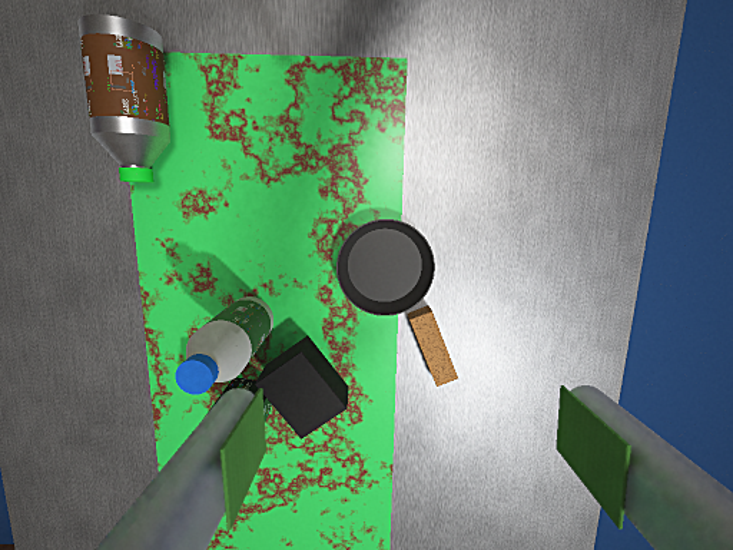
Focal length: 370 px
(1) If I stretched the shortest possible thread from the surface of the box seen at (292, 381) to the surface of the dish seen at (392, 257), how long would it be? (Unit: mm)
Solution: 72
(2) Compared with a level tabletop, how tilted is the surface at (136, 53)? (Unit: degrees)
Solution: 47
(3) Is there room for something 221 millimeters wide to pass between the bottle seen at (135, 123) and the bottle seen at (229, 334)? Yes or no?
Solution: no
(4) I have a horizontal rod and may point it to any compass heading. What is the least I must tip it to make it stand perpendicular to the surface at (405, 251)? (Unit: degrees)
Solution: 90
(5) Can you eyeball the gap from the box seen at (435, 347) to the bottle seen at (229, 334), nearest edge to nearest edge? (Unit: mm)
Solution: 162
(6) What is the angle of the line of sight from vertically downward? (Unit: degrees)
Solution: 11
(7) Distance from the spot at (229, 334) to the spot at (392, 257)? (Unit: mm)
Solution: 198
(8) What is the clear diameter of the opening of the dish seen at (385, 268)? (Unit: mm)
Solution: 108
